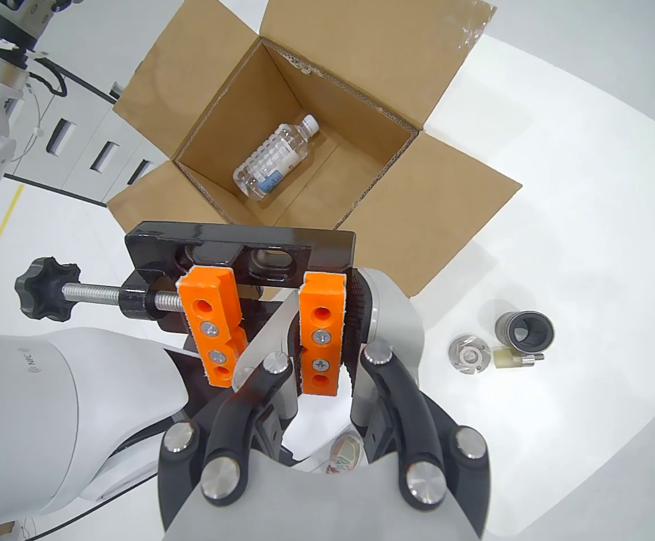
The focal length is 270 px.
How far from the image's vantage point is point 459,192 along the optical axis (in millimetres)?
273

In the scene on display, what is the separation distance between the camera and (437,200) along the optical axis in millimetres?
282

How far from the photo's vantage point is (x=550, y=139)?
0.398 meters

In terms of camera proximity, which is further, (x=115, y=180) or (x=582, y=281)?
(x=115, y=180)

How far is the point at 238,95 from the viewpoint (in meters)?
0.444

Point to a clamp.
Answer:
(238, 251)

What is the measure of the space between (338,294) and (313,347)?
2.6 cm

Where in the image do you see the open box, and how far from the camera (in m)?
[434,200], 0.283 m

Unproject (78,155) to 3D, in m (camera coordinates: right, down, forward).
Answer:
(-0.762, -0.349, 0.805)

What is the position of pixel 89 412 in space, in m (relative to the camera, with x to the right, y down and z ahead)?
(-0.283, 0.170, 0.311)

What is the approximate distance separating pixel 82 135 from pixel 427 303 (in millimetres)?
1054

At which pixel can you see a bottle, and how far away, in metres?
(277, 155), 0.507 metres

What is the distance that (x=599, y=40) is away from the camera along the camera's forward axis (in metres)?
0.968

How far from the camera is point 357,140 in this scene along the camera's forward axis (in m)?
0.468

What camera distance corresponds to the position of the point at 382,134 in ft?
1.228

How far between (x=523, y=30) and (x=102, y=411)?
5.844 feet

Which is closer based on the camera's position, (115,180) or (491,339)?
(491,339)

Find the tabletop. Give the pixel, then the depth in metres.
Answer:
(564,200), 0.383 metres

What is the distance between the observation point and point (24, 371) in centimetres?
27.4

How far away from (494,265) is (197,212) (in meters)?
0.436

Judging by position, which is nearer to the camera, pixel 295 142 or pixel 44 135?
pixel 295 142
